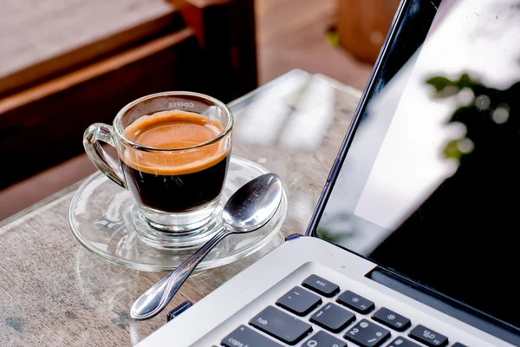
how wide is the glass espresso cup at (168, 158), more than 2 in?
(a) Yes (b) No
a
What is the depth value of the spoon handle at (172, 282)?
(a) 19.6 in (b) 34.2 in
a
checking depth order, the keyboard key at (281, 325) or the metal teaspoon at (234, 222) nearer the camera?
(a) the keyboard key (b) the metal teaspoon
a
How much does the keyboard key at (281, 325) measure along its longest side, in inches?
0.9 in
